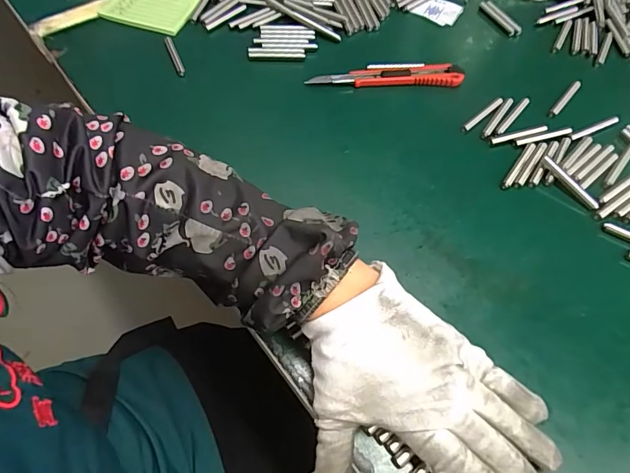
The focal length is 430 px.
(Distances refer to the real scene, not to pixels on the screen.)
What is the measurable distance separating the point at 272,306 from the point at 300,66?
0.307 m

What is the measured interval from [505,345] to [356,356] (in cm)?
12.0

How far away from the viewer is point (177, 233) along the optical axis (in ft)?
0.794

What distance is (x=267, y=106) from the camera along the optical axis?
49.2cm

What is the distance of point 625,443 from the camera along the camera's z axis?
0.868ft

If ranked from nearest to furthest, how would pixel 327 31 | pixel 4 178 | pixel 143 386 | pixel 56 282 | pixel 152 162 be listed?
pixel 4 178 < pixel 152 162 < pixel 143 386 < pixel 327 31 < pixel 56 282

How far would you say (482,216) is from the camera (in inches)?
13.77

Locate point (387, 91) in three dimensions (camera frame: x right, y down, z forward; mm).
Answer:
(74, -149, 436)

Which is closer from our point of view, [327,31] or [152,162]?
[152,162]

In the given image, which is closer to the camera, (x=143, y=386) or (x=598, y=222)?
(x=598, y=222)

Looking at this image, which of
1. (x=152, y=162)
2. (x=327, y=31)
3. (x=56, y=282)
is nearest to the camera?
(x=152, y=162)

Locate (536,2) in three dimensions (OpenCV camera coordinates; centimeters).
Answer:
(27.1, -28.6, 52.2)

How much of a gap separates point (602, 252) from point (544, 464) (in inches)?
7.07

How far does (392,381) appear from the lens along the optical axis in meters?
0.242

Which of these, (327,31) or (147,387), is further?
(327,31)

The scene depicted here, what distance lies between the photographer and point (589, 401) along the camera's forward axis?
0.906 ft

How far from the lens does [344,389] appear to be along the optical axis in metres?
0.243

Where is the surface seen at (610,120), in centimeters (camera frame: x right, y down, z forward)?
(28.3, -11.0, 40.7)

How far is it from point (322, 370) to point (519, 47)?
0.428 meters

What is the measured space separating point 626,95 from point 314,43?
0.326 m

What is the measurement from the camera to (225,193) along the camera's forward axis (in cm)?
25.6

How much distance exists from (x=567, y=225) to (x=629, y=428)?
153 mm

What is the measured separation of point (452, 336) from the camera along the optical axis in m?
0.266
